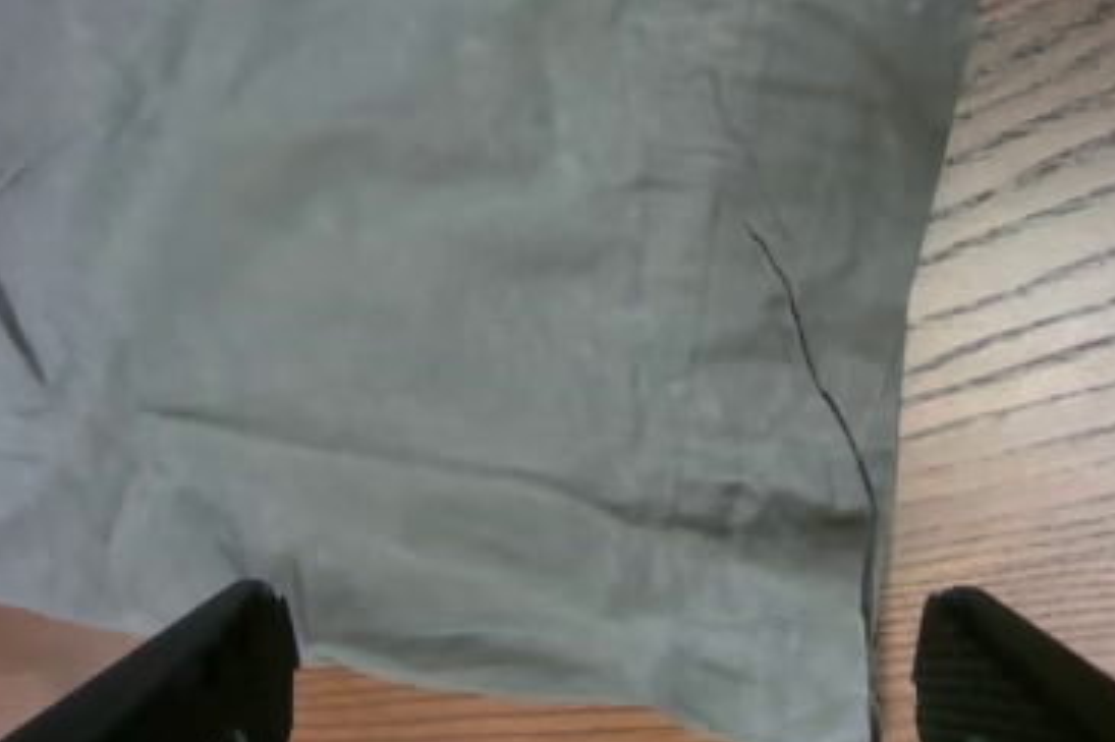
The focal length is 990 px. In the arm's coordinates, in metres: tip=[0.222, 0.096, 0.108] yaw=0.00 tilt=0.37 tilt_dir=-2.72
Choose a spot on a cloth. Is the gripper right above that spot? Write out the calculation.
Cloth: at (294, 99)
Going straight down, the gripper lands at: (817, 135)
Gap right in the picture ≈ -0.120 m
Gap up in the picture ≈ -0.011 m, after correcting for the viewing angle (in raw pixels, the point is above the landing spot)
Picture right, in the arm's axes = (cos(yaw), sin(yaw)) = (cos(0.00), sin(0.00)) = (1.000, 0.000)
Picture up, in the arm's axes = (-sin(yaw), cos(yaw)) = (0.000, 1.000)
Move = gap right · picture right + gap up · picture up = -0.120 · (1.000, 0.000) + (-0.011) · (0.000, 1.000) = (-0.120, -0.011) m
Target = tip + move = (0.222, 0.096) + (-0.120, -0.011) = (0.102, 0.085) m
Distance to move = √((-0.120)² + (-0.011)²) = 0.121 m
Lined up (within 0.02 m)? 0.121 ≥ 0.02, so no
